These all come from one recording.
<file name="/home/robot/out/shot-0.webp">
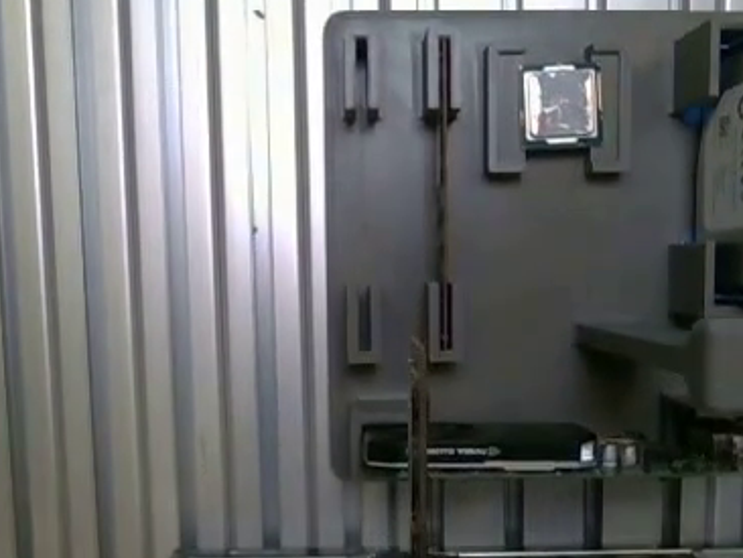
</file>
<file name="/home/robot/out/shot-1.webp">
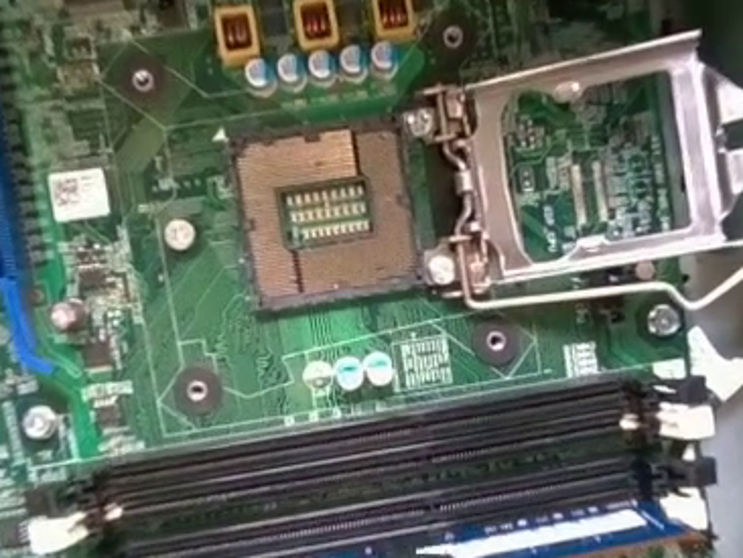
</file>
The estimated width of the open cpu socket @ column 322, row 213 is 1.6 in.
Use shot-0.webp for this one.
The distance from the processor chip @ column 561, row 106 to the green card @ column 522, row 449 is 6.1 in.
